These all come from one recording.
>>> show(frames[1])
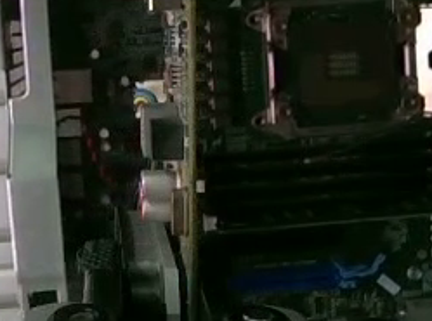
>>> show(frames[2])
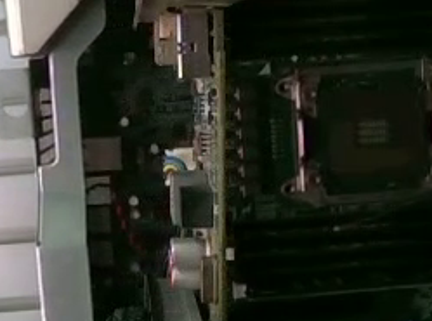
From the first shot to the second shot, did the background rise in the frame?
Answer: no
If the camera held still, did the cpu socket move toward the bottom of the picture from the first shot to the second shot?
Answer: yes
